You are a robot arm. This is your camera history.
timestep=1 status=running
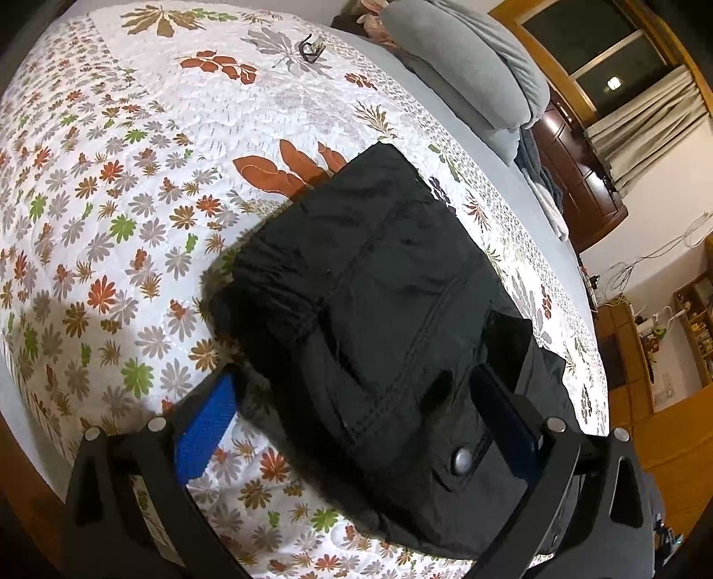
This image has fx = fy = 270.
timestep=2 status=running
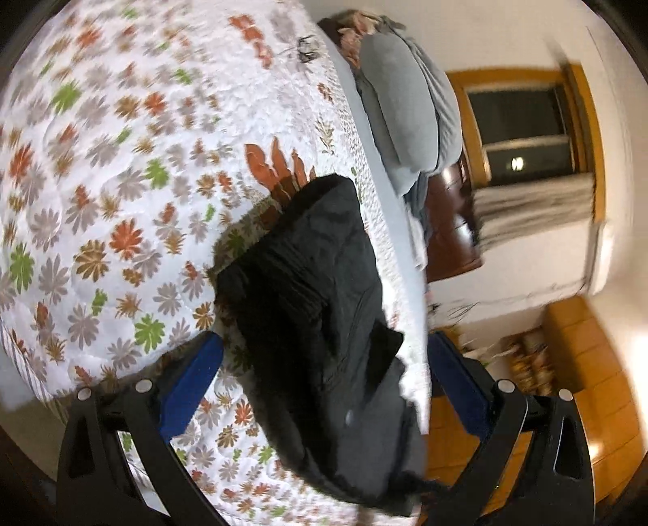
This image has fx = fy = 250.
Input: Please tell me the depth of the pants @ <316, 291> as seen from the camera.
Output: Looks like 11.3 centimetres.
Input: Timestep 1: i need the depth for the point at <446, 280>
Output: I'd say 14.2 centimetres.
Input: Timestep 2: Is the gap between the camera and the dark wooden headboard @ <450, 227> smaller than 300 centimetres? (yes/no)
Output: yes
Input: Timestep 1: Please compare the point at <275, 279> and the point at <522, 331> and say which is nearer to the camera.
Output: Looks like the point at <275, 279>.
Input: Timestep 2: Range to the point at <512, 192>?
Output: The depth is 154.8 centimetres.
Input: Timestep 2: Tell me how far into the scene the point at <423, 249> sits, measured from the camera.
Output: Roughly 147.1 centimetres from the viewpoint.
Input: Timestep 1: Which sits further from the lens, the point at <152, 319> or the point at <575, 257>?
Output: The point at <575, 257> is the more distant one.
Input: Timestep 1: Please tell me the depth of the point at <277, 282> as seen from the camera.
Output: Maybe 8.4 centimetres.
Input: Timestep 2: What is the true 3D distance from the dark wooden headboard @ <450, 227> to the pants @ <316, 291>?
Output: Somewhere around 210.2 centimetres.
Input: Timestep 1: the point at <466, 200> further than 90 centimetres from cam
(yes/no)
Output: no
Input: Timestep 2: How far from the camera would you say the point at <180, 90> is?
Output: That's 9.0 centimetres.
